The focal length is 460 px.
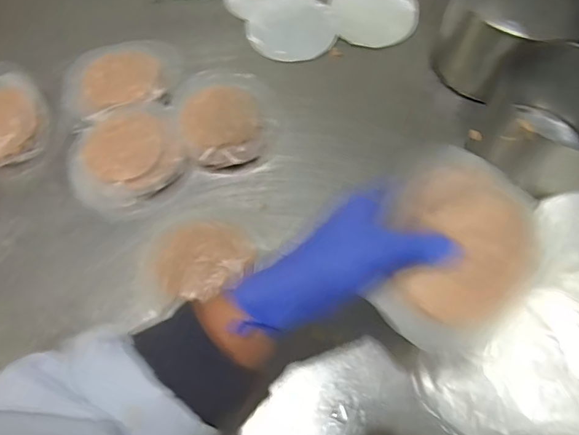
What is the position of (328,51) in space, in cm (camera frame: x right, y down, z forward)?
(5.3, -22.3, 60.0)

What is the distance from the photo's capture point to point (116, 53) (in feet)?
1.82

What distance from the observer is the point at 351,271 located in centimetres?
30.7

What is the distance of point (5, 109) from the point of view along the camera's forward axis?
0.55 m

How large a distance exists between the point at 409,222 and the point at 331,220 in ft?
0.17

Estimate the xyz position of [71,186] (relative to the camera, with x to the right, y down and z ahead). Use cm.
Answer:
(-24.1, -3.6, 51.7)

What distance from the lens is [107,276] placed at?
1.589ft

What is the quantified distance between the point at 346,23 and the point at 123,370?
0.51m

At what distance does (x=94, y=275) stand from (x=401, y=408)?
323 mm

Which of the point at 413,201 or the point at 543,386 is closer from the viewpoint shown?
the point at 413,201

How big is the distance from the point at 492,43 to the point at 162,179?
16.03 inches

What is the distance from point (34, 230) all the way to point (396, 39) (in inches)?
19.67

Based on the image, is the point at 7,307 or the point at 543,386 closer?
the point at 543,386

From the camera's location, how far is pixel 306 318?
305 mm

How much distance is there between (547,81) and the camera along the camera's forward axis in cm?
49.8

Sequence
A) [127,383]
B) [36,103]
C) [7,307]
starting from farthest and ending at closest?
[36,103]
[7,307]
[127,383]

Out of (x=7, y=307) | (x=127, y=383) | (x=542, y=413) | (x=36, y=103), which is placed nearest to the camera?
(x=127, y=383)

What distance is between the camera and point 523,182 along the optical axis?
479 mm

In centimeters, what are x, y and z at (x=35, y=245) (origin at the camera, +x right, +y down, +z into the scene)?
(-27.1, 2.8, 50.6)

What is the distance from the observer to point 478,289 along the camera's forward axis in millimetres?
317

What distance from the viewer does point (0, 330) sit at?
18.69 inches

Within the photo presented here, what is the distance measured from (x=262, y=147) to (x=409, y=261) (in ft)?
0.87

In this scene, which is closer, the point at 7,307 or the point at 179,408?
the point at 179,408
